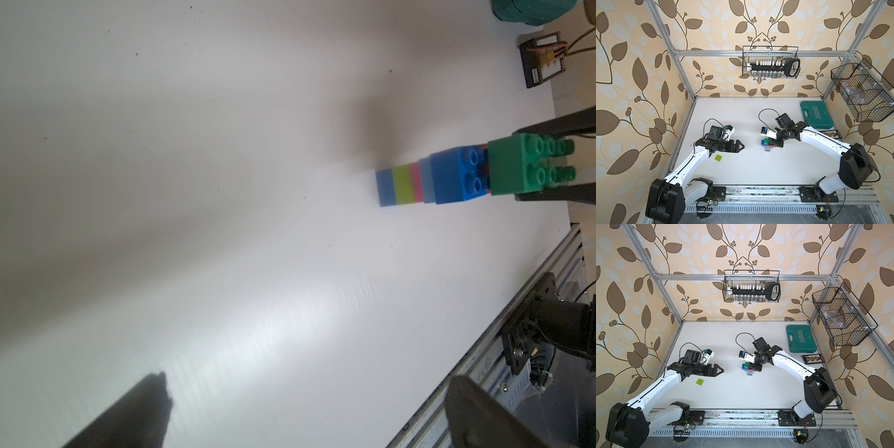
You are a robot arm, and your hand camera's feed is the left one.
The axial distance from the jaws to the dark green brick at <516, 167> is 10.8 cm.
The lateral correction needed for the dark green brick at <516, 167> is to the right.
